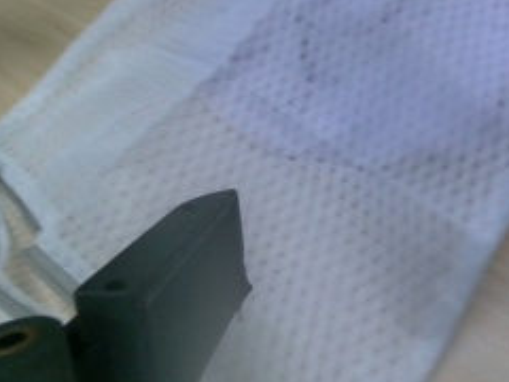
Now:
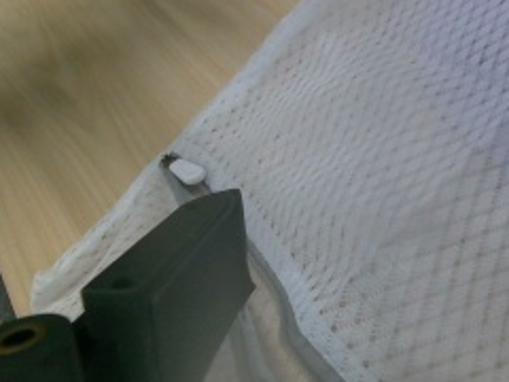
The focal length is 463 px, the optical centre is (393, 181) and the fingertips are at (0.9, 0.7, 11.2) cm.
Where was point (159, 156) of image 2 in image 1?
out of view
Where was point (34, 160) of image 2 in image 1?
out of view
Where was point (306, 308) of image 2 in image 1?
[50, 232]
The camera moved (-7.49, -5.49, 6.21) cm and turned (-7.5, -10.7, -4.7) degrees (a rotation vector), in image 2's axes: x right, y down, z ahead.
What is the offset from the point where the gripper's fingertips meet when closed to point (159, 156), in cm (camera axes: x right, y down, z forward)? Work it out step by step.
In image 1: out of view, so can't triangulate
Estimated depth ~ 23.0 cm
Right of the camera = (x - centre x) * depth / focal length = (159 - 393) * 23.0 / 463 = -11.6 cm
Down from the camera = (y - centre y) * depth / focal length = (156 - 181) * 23.0 / 463 = -1.2 cm
From the fingertips = (right, down, depth) - fingertips = (-11.6, -1.2, 23.0) - (0.9, 0.7, 11.2) = (-12.5, -1.9, 11.8) cm
Between the fingers? no
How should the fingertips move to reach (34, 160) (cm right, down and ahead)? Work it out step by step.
In image 1: out of view, so can't triangulate
Estimated depth ~ 25.9 cm
Right of the camera ~ -20.3 cm
Down from the camera ~ -1.2 cm
From the fingertips = (right, down, depth) - fingertips = (-20.3, -1.2, 25.9) - (0.9, 0.7, 11.2) = (-21.2, -1.9, 14.7) cm
Between the fingers? no
